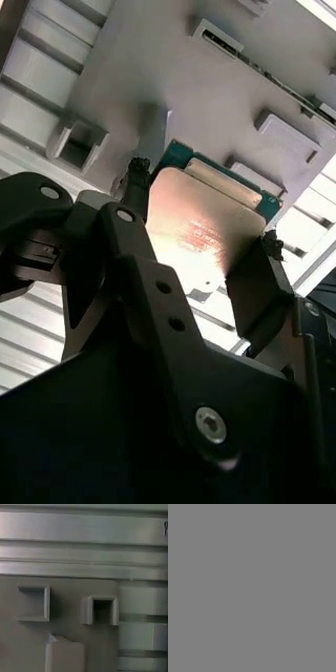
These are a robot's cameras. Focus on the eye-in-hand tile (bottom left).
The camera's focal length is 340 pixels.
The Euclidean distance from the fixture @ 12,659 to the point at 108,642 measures 10.8 centimeters.
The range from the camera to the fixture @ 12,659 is 36.2 centimeters.
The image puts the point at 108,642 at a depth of 38.0 centimeters.
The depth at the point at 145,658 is 39.1 centimeters.
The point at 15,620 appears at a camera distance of 36.7 centimeters.
